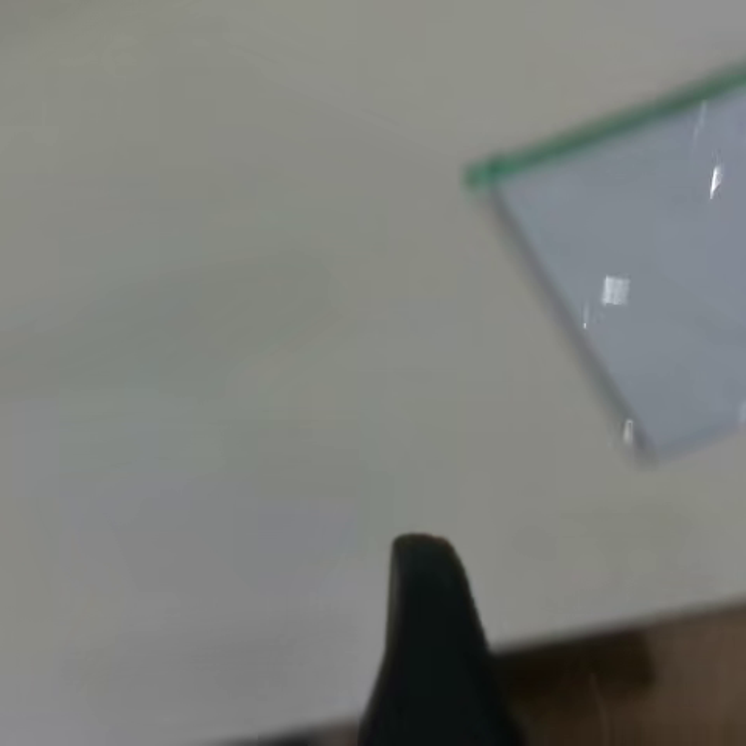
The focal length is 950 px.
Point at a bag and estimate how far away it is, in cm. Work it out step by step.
Position in the image: (662, 297)
Endpoints: (608, 118), (726, 434)
Span in the image = sqrt((726 - 608)**2 + (434 - 118)**2) = 337 px
True span ~ 23.7 cm
Depth = focal length * true span / span in the image = 950 * 23.7 / 337 = 66.8 cm
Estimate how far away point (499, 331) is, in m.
0.619
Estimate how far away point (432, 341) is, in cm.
61.7
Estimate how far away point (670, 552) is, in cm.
56.4
